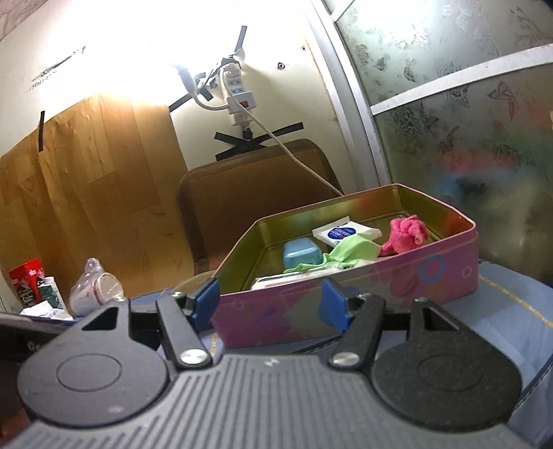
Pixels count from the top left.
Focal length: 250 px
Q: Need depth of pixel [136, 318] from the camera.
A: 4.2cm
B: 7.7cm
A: B
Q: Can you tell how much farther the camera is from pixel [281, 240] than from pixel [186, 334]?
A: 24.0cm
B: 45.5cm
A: B
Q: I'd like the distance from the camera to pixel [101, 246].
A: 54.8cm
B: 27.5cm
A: A
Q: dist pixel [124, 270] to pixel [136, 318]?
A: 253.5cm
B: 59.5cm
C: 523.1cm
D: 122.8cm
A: B
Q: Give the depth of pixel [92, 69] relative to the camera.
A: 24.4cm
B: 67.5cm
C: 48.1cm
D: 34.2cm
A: C
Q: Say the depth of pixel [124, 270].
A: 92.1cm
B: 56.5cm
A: B
